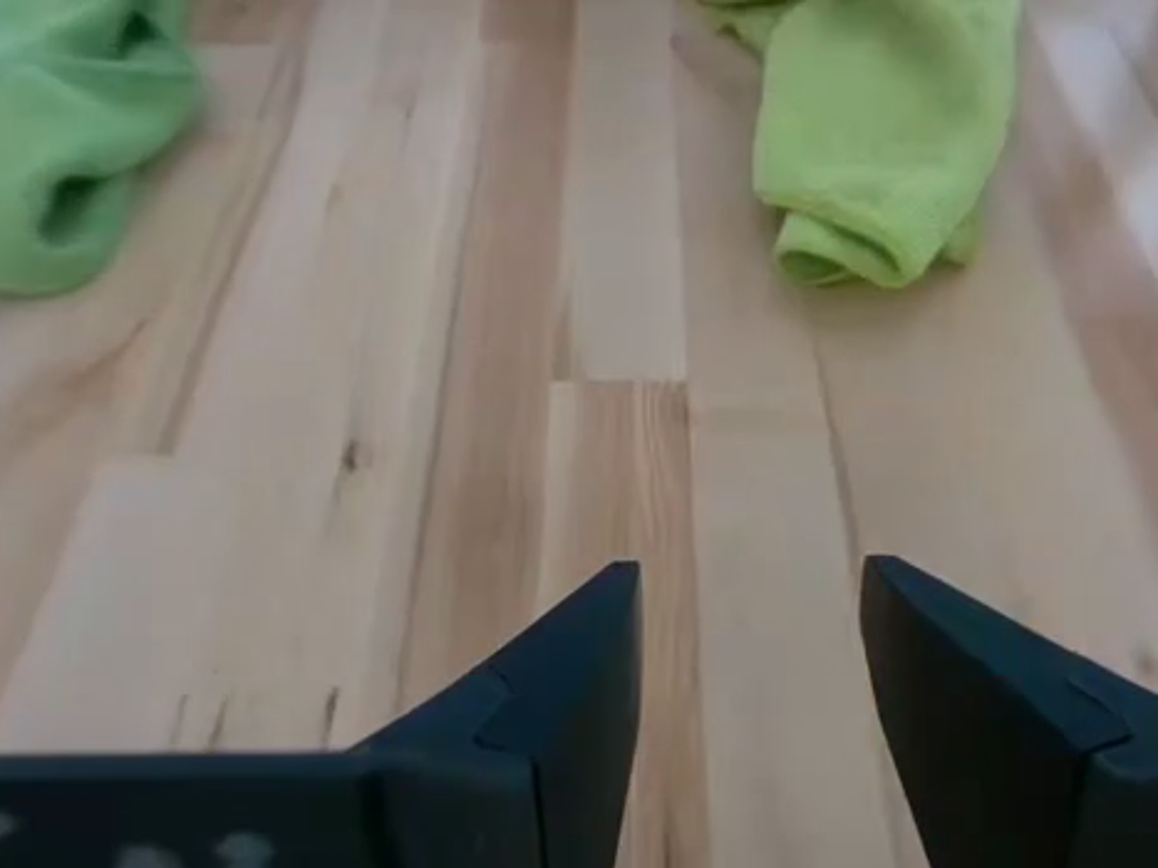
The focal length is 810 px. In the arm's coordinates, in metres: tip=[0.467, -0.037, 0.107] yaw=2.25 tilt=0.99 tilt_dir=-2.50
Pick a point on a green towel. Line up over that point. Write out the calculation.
Green towel: pixel (35, 90)
Where the gripper would land: (696, 790)
Error right in the image ≈ -0.225 m
Error up in the image ≈ 0.213 m
Image right, in the arm's axes = (cos(yaw), sin(yaw)) = (cos(2.25), sin(2.25)) = (-0.628, 0.778)
Image up, in the arm's axes = (-sin(yaw), cos(yaw)) = (-0.778, -0.628)
Move = error right × image right + error up × image up = -0.225 × (-0.628, 0.778) + 0.213 × (-0.778, -0.628) = (-0.024, -0.309) m
New position = tip + move = (0.467, -0.037) + (-0.024, -0.309) = (0.443, -0.346) m
Distance to move = √((-0.024)² + (-0.309)²) = 0.310 m
Lined up before the move (within 0.02 m)? 0.310 ≥ 0.02, so no
